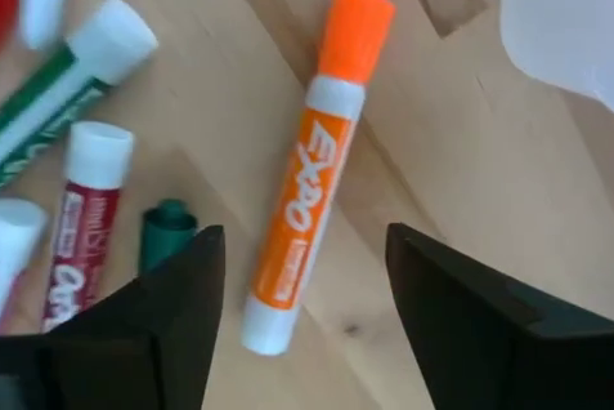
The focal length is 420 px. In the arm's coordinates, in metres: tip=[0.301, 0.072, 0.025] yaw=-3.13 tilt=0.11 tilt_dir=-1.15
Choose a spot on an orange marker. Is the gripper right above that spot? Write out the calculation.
Orange marker: pixel (318, 168)
Where the gripper would land: (312, 221)
Gap right in the image ~ 0.002 m
Gap up in the image ~ 0.017 m
Image right, in the arm's axes = (cos(yaw), sin(yaw)) = (cos(-3.13), sin(-3.13)) = (-1.000, -0.012)
Image up, in the arm's axes = (-sin(yaw), cos(yaw)) = (0.012, -1.000)
Move = gap right * image right + gap up * image up = 0.002 * (-1.000, -0.012) + 0.017 * (0.012, -1.000) = (-0.002, -0.017) m
Target = tip + move = (0.301, 0.072) + (-0.002, -0.017) = (0.299, 0.055) m
Length of the move = sqrt((-0.002)**2 + (-0.017)**2) = 0.017 m
Lined up (within 0.02 m)? 0.017 < 0.02, so yes
